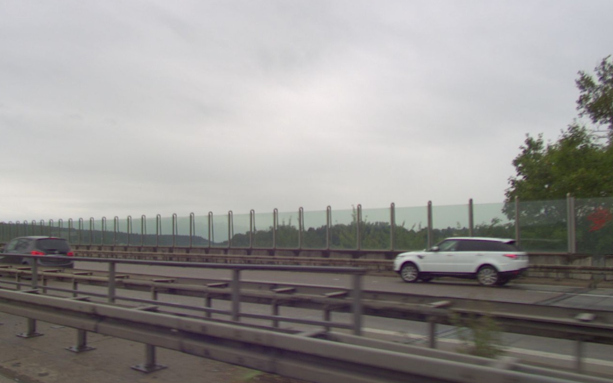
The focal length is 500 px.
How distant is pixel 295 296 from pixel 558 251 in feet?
31.0

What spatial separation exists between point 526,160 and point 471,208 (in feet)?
28.8

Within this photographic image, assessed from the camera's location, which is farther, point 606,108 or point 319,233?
point 606,108

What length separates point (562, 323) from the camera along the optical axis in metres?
17.3

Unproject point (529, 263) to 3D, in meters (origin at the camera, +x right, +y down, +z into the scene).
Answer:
(7.57, 2.44, 18.06)

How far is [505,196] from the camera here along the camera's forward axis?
28384mm

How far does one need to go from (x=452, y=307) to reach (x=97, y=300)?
8.52 meters

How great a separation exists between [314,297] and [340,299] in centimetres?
90

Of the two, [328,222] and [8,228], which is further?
[8,228]

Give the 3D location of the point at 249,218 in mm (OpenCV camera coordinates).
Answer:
(-3865, 1746, 32634)

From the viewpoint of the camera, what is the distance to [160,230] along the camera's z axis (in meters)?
38.6

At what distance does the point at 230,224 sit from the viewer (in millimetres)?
33865

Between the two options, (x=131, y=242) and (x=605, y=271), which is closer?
(x=605, y=271)

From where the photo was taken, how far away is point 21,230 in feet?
171

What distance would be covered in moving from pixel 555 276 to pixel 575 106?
2771cm

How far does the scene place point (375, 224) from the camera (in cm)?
2753

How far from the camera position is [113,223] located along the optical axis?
4180 centimetres

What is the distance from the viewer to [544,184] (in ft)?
88.9

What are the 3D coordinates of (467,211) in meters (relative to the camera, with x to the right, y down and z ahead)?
(7.57, 0.99, 24.90)

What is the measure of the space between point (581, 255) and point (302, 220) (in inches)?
635

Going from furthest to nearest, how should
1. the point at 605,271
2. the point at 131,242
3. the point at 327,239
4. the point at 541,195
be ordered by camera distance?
the point at 131,242 → the point at 327,239 → the point at 541,195 → the point at 605,271

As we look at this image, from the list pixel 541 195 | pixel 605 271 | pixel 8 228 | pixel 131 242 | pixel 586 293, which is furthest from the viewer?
pixel 8 228

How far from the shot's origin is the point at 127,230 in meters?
40.7
